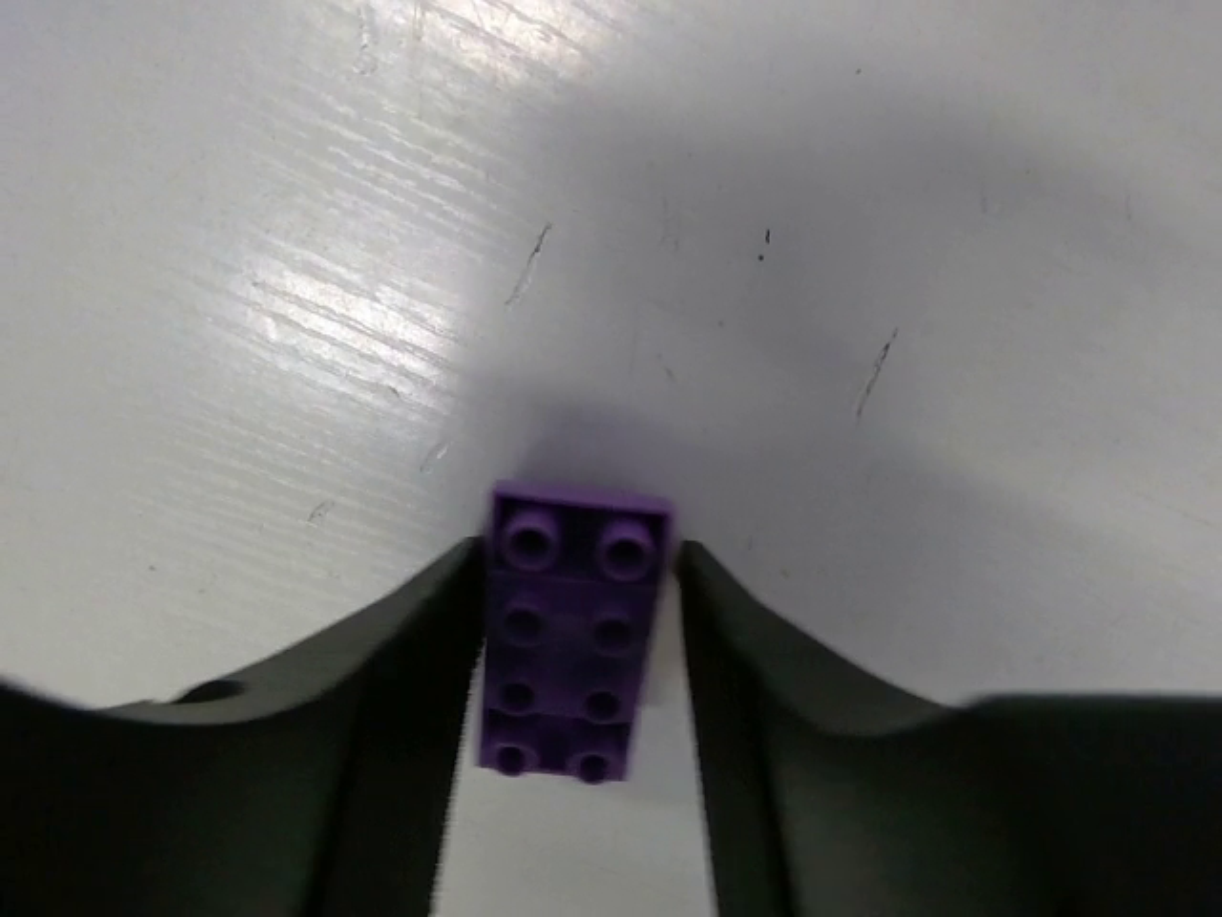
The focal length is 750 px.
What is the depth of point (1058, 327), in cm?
12.8
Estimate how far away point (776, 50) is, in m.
0.11
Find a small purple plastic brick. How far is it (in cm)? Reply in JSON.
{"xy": [575, 554], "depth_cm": 13.0}
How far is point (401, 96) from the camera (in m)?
0.12
